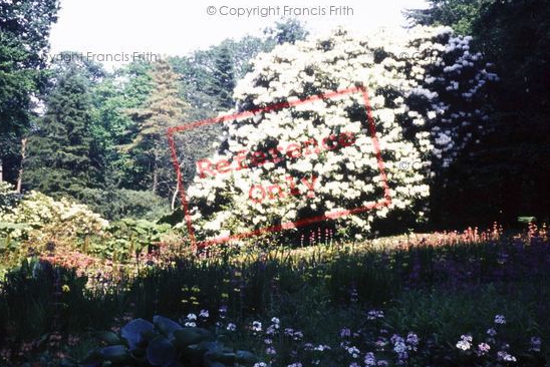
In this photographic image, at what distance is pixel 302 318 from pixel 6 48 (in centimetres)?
2294

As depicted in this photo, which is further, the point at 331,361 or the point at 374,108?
the point at 374,108

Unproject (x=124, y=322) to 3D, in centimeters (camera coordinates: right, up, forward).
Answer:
(-142, -132, 533)

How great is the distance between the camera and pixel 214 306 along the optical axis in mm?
6043

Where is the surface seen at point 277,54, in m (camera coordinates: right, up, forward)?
(0.07, 3.73, 15.97)

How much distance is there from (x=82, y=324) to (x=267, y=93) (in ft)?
35.4

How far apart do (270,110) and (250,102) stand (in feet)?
3.64

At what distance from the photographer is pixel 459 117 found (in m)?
15.9

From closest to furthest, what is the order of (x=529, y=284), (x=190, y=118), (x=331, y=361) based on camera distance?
(x=331, y=361), (x=529, y=284), (x=190, y=118)

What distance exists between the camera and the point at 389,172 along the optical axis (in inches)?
584

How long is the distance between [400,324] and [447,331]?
50 cm

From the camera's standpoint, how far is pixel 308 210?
48.7ft

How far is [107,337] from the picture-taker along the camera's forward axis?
11.8 ft

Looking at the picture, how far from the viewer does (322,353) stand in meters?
4.72

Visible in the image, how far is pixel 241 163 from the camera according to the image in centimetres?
1530

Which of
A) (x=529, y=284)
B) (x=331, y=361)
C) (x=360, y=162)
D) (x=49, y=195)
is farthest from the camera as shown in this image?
(x=49, y=195)

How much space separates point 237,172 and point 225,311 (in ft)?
29.6

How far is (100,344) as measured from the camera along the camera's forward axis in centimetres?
487

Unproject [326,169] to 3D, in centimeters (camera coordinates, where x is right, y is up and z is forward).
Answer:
(131, 35, 1406)

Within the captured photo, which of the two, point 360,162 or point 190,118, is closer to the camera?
point 360,162

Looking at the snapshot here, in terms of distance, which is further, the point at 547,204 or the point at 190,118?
the point at 190,118

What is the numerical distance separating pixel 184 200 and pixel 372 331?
1042 centimetres

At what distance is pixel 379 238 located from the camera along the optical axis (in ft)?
48.5
